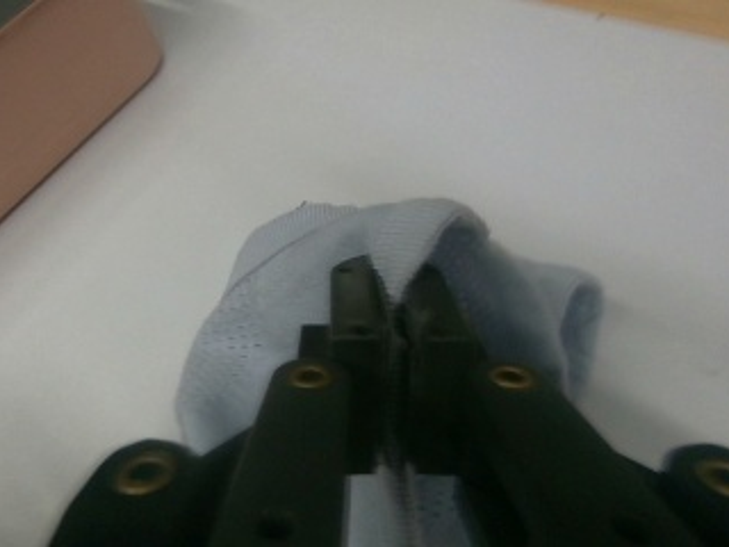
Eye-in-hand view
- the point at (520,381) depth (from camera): 3 inches
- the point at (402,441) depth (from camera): 3 inches
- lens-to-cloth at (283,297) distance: 5 inches
